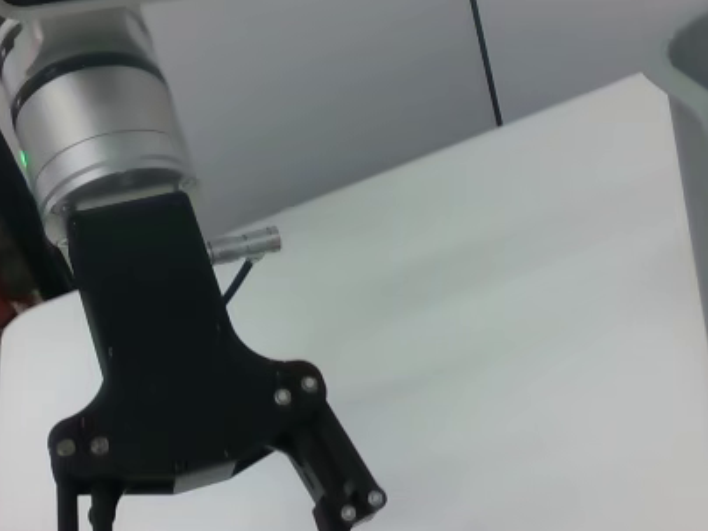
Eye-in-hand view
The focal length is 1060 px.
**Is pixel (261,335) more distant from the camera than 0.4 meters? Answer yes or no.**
Yes

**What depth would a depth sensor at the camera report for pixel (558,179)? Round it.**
0.71 meters

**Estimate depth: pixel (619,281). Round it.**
0.60 meters

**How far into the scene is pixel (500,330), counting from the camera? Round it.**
0.59 meters

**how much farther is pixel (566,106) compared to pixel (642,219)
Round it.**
0.15 meters

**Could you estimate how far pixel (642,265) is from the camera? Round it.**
0.60 meters

